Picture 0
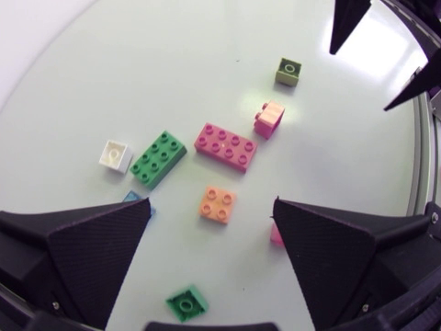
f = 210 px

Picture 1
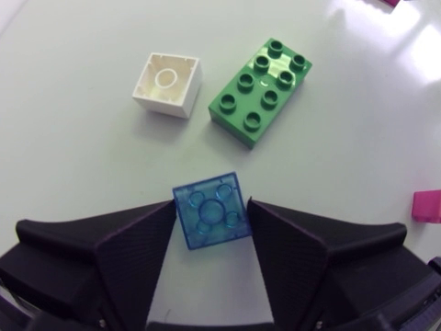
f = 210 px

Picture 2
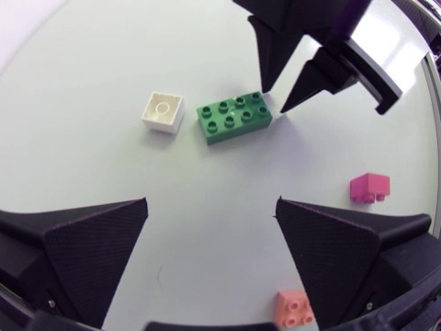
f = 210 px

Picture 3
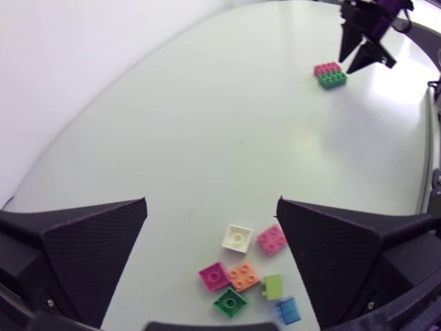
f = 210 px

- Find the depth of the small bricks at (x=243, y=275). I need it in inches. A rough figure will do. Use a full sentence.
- Seen from the camera, the small bricks at (x=243, y=275) lie at a depth of 9 inches.
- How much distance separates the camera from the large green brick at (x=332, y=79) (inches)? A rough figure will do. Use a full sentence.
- From the lens, the large green brick at (x=332, y=79) is about 14 inches away.
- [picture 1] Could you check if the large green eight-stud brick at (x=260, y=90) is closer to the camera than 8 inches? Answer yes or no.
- yes
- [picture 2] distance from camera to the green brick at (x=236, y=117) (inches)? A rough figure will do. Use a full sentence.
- The green brick at (x=236, y=117) has a depth from the camera of 7 inches.
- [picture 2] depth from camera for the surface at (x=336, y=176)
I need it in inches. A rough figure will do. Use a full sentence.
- The surface at (x=336, y=176) is at a depth of 7 inches.
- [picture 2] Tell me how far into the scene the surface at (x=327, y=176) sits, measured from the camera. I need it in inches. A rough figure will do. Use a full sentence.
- The camera sees the surface at (x=327, y=176) at a depth of 7 inches.
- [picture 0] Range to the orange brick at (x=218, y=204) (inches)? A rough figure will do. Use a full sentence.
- By my estimate, the orange brick at (x=218, y=204) is 8 inches from the camera.
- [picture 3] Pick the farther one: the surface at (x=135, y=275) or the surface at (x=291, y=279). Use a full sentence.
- Checking the surface at (x=135, y=275) against the surface at (x=291, y=279), the farther from the camera turns out to be the surface at (x=135, y=275).
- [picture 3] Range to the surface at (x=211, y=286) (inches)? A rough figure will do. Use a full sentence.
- The depth at the surface at (x=211, y=286) is 9 inches.
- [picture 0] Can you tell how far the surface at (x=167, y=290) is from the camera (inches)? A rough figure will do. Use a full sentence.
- By my estimate, the surface at (x=167, y=290) is 8 inches from the camera.
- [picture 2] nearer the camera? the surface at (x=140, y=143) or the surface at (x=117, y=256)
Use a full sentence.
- When the surface at (x=140, y=143) and the surface at (x=117, y=256) are compared by distance to the camera, the closer is the surface at (x=117, y=256).
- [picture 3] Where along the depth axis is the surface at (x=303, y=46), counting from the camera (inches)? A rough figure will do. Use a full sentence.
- In camera coordinates, the surface at (x=303, y=46) has a depth of 19 inches.
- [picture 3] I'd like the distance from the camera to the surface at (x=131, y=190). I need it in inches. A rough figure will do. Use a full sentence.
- From where the picture was taken, the surface at (x=131, y=190) is about 14 inches away.
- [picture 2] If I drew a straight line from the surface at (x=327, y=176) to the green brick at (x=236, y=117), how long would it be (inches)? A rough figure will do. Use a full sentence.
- Measured in 3D, the distance from the surface at (x=327, y=176) to the green brick at (x=236, y=117) is 4 inches.
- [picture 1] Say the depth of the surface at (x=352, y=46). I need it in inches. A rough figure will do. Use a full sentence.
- The distance from the camera to the surface at (x=352, y=46) comes out to 5 inches.
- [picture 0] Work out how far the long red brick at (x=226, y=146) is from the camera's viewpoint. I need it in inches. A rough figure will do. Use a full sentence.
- The range from the camera to the long red brick at (x=226, y=146) is 9 inches.
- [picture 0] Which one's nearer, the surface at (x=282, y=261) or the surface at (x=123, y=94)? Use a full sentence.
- For the surface at (x=282, y=261) versus the surface at (x=123, y=94), closer to the camera is the surface at (x=282, y=261).
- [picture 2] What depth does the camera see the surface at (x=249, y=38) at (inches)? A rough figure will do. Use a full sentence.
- The surface at (x=249, y=38) is at a depth of 9 inches.
